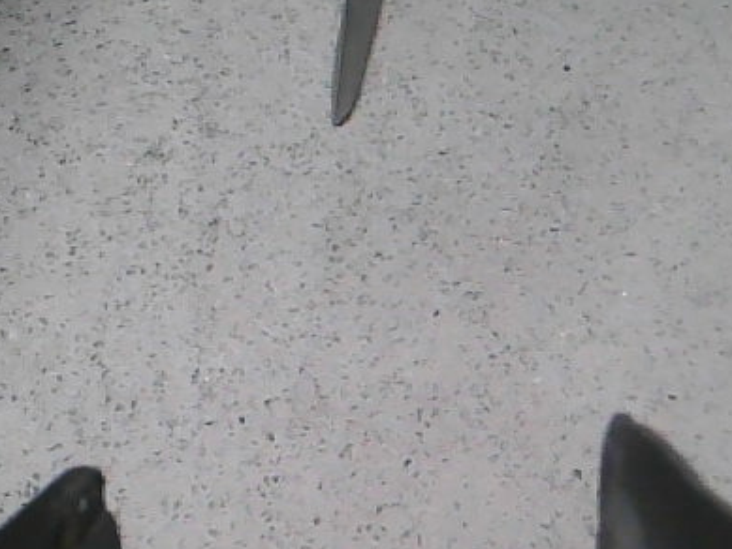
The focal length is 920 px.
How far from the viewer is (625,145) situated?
0.36 meters

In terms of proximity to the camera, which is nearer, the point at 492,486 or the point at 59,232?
the point at 492,486

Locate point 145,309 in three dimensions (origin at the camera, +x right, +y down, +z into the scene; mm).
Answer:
(-70, 11, 292)

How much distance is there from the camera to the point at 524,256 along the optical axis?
32.5cm

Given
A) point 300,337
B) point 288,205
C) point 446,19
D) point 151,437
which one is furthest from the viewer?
point 446,19

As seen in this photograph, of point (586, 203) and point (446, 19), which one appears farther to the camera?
point (446, 19)

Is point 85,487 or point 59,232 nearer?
point 85,487

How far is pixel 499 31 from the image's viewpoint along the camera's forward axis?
15.01 inches

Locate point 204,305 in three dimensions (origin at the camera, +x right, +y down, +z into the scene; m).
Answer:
(-0.052, 0.010, 0.296)

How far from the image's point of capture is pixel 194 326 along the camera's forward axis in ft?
0.96

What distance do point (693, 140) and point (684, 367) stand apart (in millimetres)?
102

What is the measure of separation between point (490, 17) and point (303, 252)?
142mm

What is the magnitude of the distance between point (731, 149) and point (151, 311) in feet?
0.76

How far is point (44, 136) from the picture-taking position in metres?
0.32

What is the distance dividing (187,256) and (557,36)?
18.4 cm

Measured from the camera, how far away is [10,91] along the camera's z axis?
32.8 cm

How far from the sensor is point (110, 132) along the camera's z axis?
1.067 feet

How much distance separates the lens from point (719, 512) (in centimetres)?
9.5

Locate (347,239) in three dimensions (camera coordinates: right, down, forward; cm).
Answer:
(-0.6, -1.2, 31.7)

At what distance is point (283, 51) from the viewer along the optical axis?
358mm

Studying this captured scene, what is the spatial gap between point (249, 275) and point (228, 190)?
0.114 feet

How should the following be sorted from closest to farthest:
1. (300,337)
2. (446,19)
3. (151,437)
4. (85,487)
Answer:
(85,487) < (151,437) < (300,337) < (446,19)

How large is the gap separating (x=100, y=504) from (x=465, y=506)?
0.18 meters
